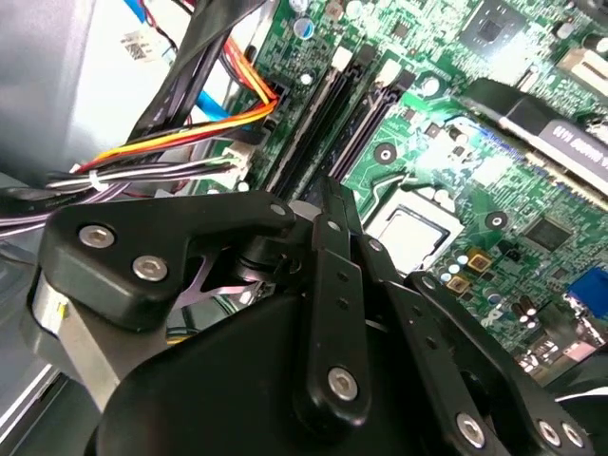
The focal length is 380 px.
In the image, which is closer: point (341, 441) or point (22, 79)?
point (341, 441)

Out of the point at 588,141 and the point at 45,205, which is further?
the point at 45,205

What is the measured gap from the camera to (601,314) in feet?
0.661

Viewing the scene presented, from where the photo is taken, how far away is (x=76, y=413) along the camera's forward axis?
0.234 m

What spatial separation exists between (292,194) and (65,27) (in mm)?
150

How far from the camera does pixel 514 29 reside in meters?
0.165

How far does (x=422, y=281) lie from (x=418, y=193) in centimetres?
9.1

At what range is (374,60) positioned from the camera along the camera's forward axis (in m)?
0.175

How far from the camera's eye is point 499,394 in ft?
0.289

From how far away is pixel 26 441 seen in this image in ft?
0.677

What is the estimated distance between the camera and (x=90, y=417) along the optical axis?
0.778 ft

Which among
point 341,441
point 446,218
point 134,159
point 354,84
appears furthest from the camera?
point 446,218

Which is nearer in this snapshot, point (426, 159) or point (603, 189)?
point (603, 189)

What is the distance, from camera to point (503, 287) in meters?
0.231

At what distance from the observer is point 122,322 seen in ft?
0.226

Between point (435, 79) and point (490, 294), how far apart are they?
0.443 feet

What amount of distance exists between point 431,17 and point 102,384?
0.182 metres

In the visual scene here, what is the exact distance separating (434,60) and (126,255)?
162 mm

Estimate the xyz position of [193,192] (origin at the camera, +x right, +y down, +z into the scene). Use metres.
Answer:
(-0.064, -0.020, 0.221)

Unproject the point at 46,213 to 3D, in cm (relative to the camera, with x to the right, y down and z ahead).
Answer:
(-10.9, -0.5, 15.7)

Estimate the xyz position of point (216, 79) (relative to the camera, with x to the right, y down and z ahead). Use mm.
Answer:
(-45, -76, 194)

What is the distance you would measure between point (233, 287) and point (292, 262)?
0.062 feet

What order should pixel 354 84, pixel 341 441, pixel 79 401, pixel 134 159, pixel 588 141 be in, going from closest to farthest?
pixel 341 441
pixel 588 141
pixel 134 159
pixel 354 84
pixel 79 401
